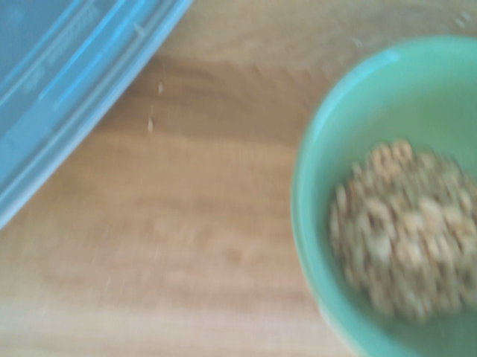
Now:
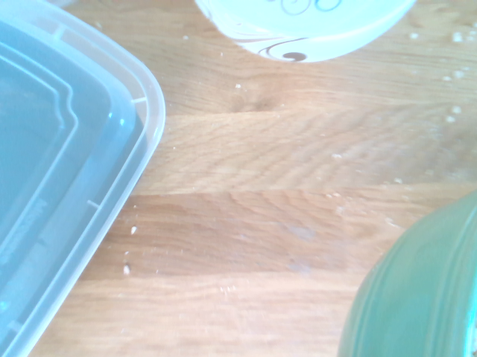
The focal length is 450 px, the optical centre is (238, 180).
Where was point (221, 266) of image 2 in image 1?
[243, 132]
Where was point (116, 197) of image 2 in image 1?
[160, 25]
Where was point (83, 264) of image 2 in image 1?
[122, 84]
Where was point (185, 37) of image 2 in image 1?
out of view
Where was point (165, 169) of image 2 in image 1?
[195, 35]
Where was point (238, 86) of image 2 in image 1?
out of view
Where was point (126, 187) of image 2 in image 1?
[170, 17]
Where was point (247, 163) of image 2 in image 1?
[276, 39]
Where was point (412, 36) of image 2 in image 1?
out of view
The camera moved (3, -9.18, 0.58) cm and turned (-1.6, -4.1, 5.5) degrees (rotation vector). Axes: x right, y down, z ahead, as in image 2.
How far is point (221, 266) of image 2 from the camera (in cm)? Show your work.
In image 1: (243, 132)
Lens distortion: small
Corrected for the turn = (243, 132) rotated by (1.6, 4.1, -5.5) degrees = (270, 117)
Shift in y = 117 - 266 = -149 px
Pixels from centre = 117 - 180 = -63 px
Depth = (focal length × move down - pixels from centre × move ahead) / shift = (450 × (-9.18) - (-63) × 0.58) / (-149) = (-4131 - (-36.54)) / (-149) = -4094.46 / (-149) = 27.5 cm
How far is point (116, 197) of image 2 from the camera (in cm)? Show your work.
In image 1: (160, 25)
Lens distortion: small
Corrected for the turn = (160, 25) rotated by (1.6, 4.1, -5.5) degrees = (177, 19)
Shift in y = 19 - 197 = -178 px
Pixels from centre = 19 - 180 = -161 px
Depth = (focal length × move down - pixels from centre × move ahead) / shift = (450 × (-9.18) - (-161) × 0.58) / (-178) = (-4131 - (-93.38)) / (-178) = -4037.62 / (-178) = 22.7 cm
